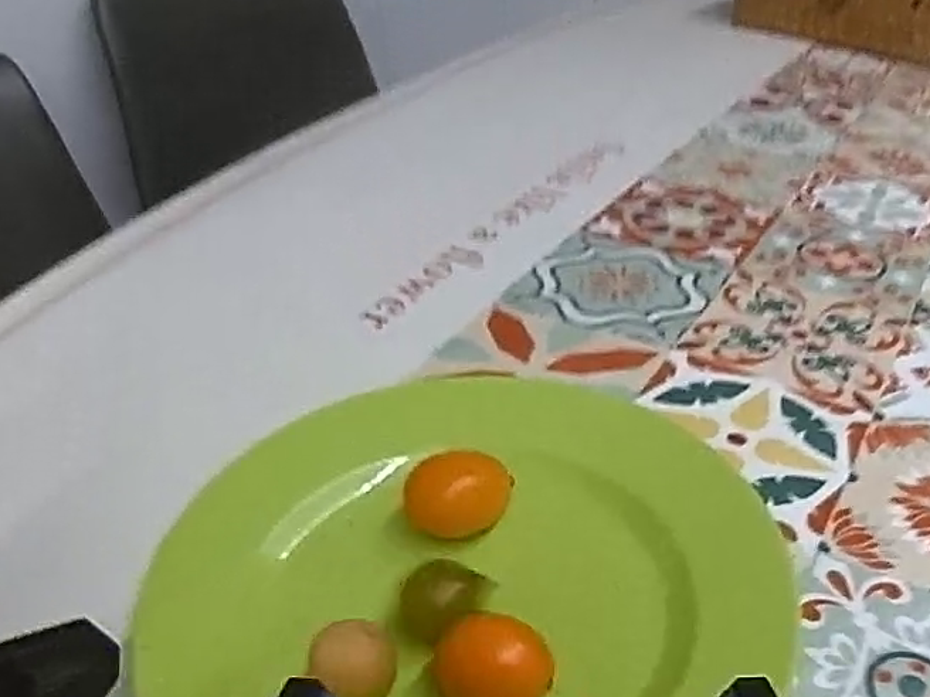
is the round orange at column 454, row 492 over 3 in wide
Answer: no
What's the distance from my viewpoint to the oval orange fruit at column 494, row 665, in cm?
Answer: The oval orange fruit at column 494, row 665 lies at roughly 24.5 cm from the camera.
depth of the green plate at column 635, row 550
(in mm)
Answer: Along the camera's viewing axis, the green plate at column 635, row 550 is 306 mm out.
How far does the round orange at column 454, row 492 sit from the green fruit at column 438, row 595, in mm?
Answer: The 3D distance between the green fruit at column 438, row 595 and the round orange at column 454, row 492 comes to 45 mm.
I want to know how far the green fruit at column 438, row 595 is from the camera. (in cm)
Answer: The green fruit at column 438, row 595 has a depth from the camera of 26.9 cm.
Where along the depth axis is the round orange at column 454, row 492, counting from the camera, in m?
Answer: The depth of the round orange at column 454, row 492 is 0.301 m.
